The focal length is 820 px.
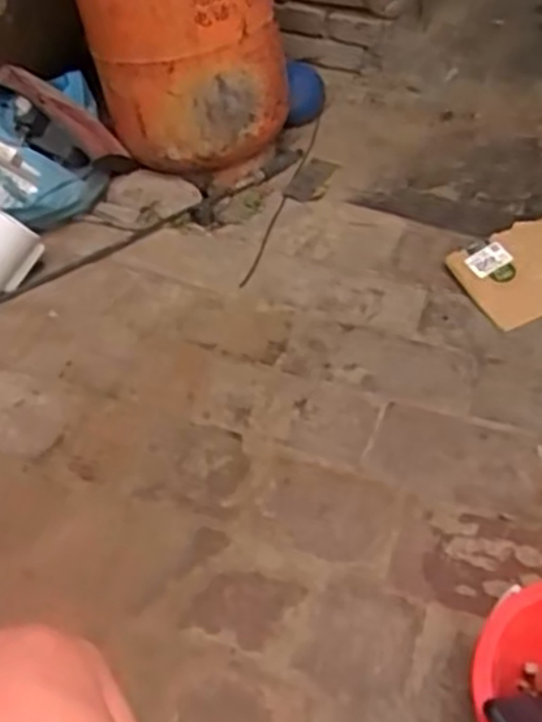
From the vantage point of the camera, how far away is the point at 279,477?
94.5 centimetres

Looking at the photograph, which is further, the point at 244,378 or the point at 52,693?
the point at 244,378

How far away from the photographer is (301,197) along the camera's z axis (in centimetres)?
134.4

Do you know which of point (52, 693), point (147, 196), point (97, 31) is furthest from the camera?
point (147, 196)

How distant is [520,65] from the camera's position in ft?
4.748

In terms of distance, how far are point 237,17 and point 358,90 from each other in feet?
1.434

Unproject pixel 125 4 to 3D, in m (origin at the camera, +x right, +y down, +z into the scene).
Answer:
(-0.208, -0.508, 1.111)

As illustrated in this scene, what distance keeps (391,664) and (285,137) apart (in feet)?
3.277

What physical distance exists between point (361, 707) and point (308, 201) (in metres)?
0.790

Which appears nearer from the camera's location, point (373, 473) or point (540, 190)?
point (373, 473)

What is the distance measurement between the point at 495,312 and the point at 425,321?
95 mm

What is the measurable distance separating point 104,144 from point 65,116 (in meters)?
0.075

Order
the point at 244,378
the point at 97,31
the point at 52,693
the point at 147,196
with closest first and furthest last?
1. the point at 52,693
2. the point at 244,378
3. the point at 97,31
4. the point at 147,196

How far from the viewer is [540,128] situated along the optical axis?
1409 mm

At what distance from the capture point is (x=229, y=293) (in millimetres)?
1198

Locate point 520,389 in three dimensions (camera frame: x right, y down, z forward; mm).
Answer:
(302, 30, 1028)

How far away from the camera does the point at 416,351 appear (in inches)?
42.77

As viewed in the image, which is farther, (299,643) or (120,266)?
(120,266)

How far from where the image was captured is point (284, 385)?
1.051m

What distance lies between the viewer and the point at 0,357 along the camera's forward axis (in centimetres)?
111.0

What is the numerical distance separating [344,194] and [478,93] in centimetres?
34.0

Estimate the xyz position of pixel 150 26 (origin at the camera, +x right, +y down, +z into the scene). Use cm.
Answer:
(-17.4, -48.1, 112.6)

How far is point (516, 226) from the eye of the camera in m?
1.176
